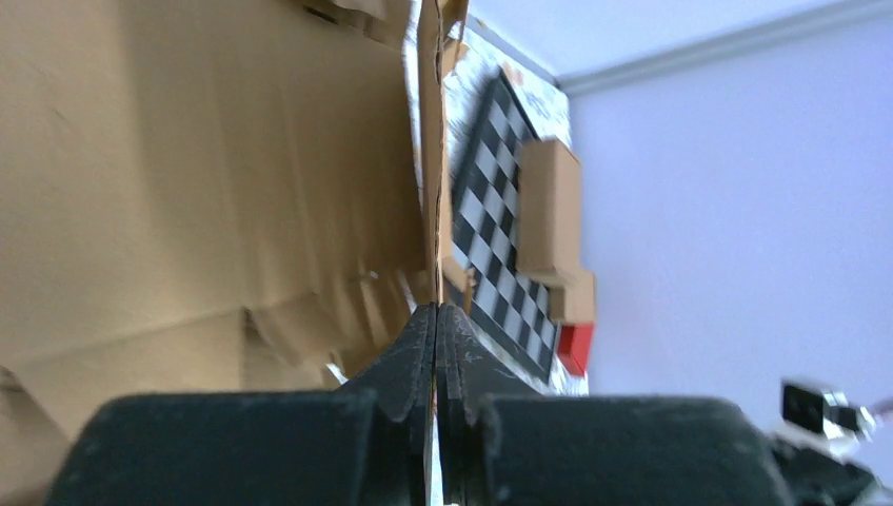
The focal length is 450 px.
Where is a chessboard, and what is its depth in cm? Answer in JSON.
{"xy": [510, 305], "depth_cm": 56.6}
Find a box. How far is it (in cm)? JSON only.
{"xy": [550, 211], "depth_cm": 57.1}
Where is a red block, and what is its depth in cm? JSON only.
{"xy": [575, 343], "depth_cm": 74.6}
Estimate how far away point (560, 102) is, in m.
0.821
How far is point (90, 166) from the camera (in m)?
0.206
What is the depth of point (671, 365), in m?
0.789
